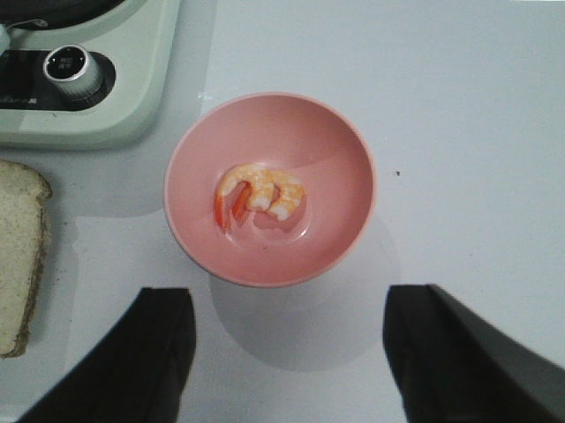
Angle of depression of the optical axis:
69 degrees
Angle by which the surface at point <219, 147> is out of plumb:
24 degrees
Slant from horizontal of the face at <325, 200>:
38 degrees
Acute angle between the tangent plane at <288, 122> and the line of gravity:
26 degrees
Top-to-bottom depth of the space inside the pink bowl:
2 in
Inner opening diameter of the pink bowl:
5 in
